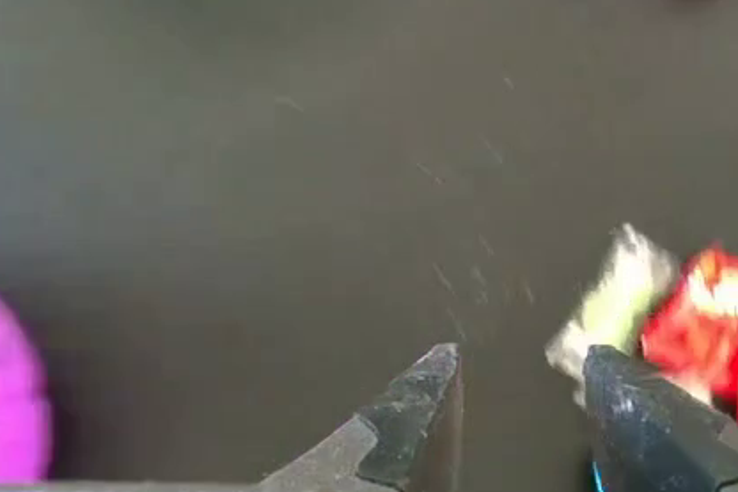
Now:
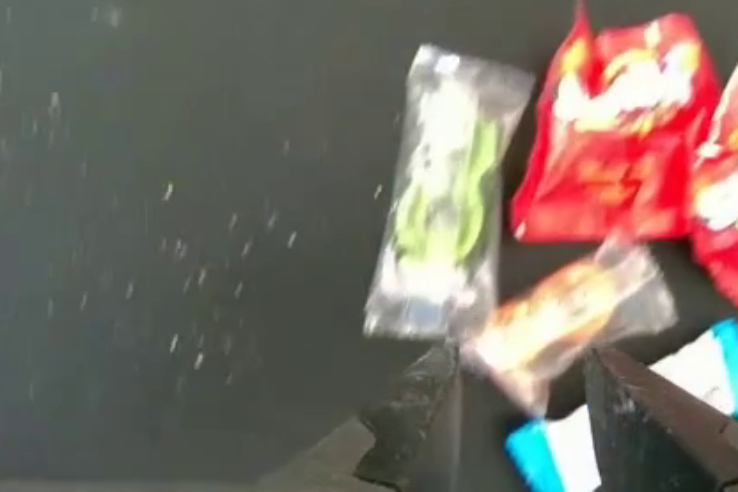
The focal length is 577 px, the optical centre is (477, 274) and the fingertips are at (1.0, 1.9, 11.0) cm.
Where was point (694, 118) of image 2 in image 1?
out of view
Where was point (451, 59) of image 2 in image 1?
[641, 237]
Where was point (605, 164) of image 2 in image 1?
[704, 330]
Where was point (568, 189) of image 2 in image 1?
[678, 338]
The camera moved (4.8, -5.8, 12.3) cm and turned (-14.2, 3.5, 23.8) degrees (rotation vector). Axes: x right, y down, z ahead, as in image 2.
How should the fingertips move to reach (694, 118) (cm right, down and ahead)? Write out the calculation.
In image 1: out of view, so can't triangulate
Depth ≈ 19.7 cm
Right of the camera = (x - centre x) * depth / focal length = (694 - 477) * 19.7 / 577 = 7.4 cm
Down from the camera = (y - centre y) * depth / focal length = (118 - 274) * 19.7 / 577 = -5.3 cm
Offset = (right, down, depth) - fingertips = (7.4, -5.3, 19.7) - (1.0, 1.9, 11.0) = (6.4, -7.2, 8.7) cm
Between the fingers? no
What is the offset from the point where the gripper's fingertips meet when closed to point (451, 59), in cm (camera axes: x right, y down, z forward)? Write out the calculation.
In image 1: (641, 237)
Lens distortion: small
With the camera's turn undone = (641, 237) rotated by (14.2, -3.5, -23.8) degrees = (553, 33)
Shift in x = 553 - 451 = 102 px
Pixels from centre = 553 - 477 = 76 px
Depth = (focal length * move right - pixels from centre * move ahead) / shift = (577 * 4.8 - 76 * 12.3) / 102 = (2769.6 - 934.8) / 102 = 1834.8 / 102 = 18.0 cm
Right of the camera = (x - centre x) * depth / focal length = (451 - 477) * 18.0 / 577 = -0.8 cm
Down from the camera = (y - centre y) * depth / focal length = (59 - 274) * 18.0 / 577 = -6.7 cm
Offset = (right, down, depth) - fingertips = (-0.8, -6.7, 18.0) - (1.0, 1.9, 11.0) = (-1.8, -8.6, 7.0) cm
Between the fingers? no
